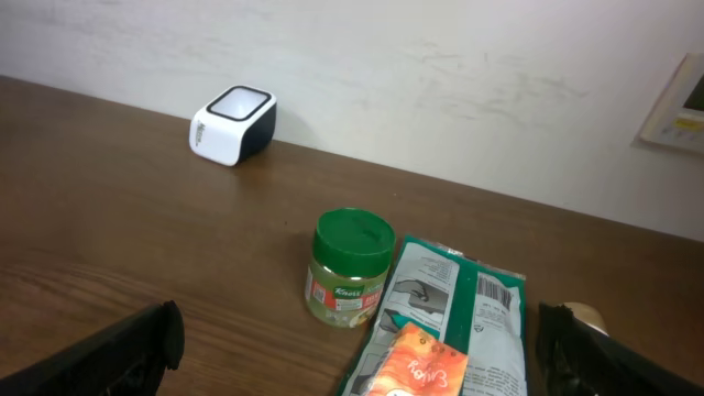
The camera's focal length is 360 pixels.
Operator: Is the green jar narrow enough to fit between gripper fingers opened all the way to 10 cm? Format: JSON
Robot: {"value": true}
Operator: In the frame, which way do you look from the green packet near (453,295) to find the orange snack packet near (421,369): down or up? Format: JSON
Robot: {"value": "down"}
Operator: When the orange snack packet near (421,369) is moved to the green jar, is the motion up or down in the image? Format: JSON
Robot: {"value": "up"}
